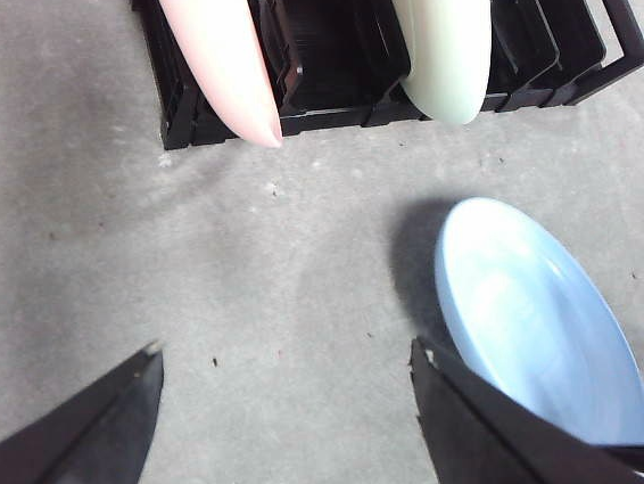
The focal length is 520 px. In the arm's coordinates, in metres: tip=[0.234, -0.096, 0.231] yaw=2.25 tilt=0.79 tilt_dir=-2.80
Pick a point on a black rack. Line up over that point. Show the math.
Black rack: pixel (331, 40)
Going straight down, the gripper lands at: (179, 405)
Gap right in the picture ~ 0.095 m
Gap up in the picture ~ 0.275 m
Picture right, in the arm's axes = (cos(yaw), sin(yaw)) = (cos(2.25), sin(2.25)) = (-0.628, 0.778)
Picture up, in the arm's axes = (-sin(yaw), cos(yaw)) = (-0.778, -0.628)
Move = gap right * picture right + gap up * picture up = 0.095 * (-0.628, 0.778) + 0.275 * (-0.778, -0.628) = (-0.274, -0.099) m
Goal = tip + move = (0.234, -0.096) + (-0.274, -0.099) = (-0.040, -0.195) m
Distance to move = sqrt((-0.274)**2 + (-0.099)**2) = 0.291 m
Lined up to begin with (within 0.02 m)? 0.291 >= 0.02, so no
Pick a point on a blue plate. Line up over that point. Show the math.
Blue plate: pixel (531, 322)
Going straight down, the gripper lands at: (179, 405)
Gap right in the picture ~ 0.274 m
Gap up in the picture ~ 0.067 m
Picture right, in the arm's axes = (cos(yaw), sin(yaw)) = (cos(2.25), sin(2.25)) = (-0.628, 0.778)
Picture up, in the arm's axes = (-sin(yaw), cos(yaw)) = (-0.778, -0.628)
Move = gap right * picture right + gap up * picture up = 0.274 * (-0.628, 0.778) + 0.067 * (-0.778, -0.628) = (-0.224, 0.171) m
Goal = tip + move = (0.234, -0.096) + (-0.224, 0.171) = (0.010, 0.075) m
Distance to move = sqrt((-0.224)**2 + 0.171**2) = 0.282 m
Lined up to begin with (within 0.02 m)? 0.282 >= 0.02, so no
